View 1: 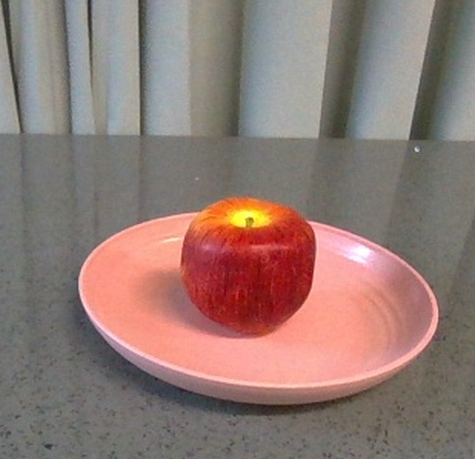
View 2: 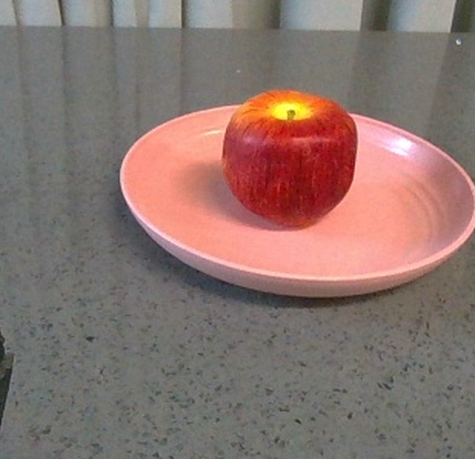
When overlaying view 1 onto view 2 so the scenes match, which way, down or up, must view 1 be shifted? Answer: up
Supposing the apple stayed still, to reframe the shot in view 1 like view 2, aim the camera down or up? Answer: down
